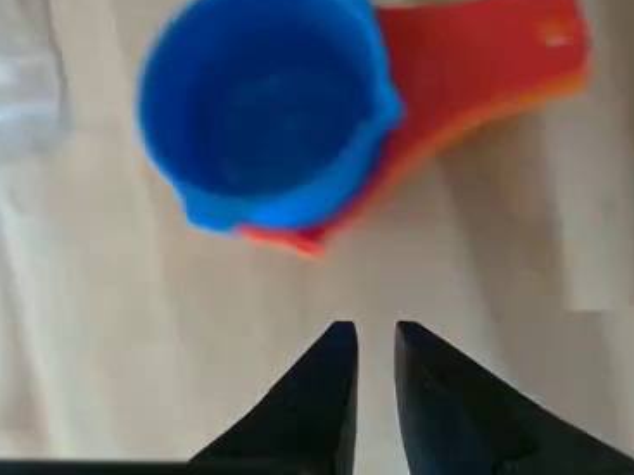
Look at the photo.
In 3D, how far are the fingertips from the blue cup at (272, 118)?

11.2 centimetres.

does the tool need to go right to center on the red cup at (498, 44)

Yes.

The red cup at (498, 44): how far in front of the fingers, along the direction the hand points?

8.8 centimetres.

